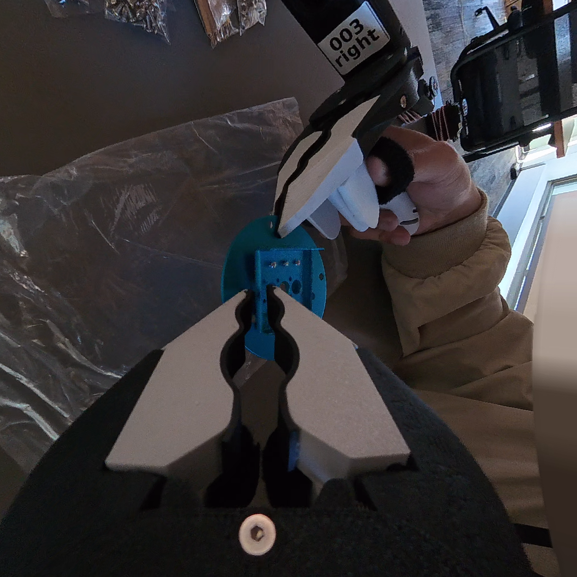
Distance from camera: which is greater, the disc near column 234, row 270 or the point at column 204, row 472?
The disc near column 234, row 270.

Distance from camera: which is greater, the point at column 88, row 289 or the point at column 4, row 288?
The point at column 88, row 289.

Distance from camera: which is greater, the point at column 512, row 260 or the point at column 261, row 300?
The point at column 512, row 260.

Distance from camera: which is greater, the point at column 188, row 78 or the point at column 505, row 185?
The point at column 505, row 185.

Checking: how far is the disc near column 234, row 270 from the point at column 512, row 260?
Around 137.7in.

